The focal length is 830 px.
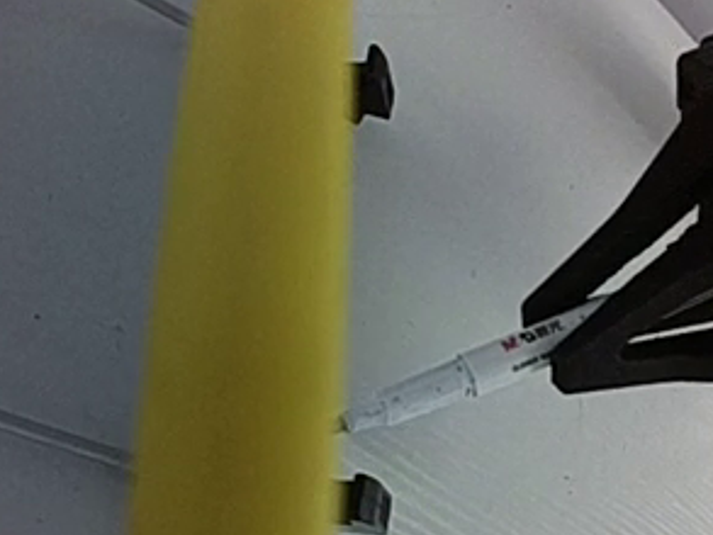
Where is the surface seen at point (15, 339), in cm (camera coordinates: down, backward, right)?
(1.9, -20.9, -9.2)

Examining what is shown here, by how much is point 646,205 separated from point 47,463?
16.5cm

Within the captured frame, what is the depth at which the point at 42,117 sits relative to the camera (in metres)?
0.24

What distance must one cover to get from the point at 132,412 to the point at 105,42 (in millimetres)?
126

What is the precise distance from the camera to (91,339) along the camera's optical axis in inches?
8.76

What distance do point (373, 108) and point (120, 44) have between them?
9.5 cm

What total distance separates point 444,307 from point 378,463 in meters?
0.07

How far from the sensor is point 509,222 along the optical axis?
35.4cm

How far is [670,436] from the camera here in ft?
1.22

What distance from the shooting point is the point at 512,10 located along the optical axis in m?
0.43

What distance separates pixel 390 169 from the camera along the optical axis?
12.61 inches

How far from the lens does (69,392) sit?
0.21m

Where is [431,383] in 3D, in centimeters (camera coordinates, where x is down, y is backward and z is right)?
(2.5, -17.9, 1.7)

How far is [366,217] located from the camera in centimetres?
30.3

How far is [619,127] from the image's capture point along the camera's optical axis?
17.71 inches

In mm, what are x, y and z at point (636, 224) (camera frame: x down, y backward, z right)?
(-10, -191, 67)

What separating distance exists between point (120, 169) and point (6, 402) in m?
0.08
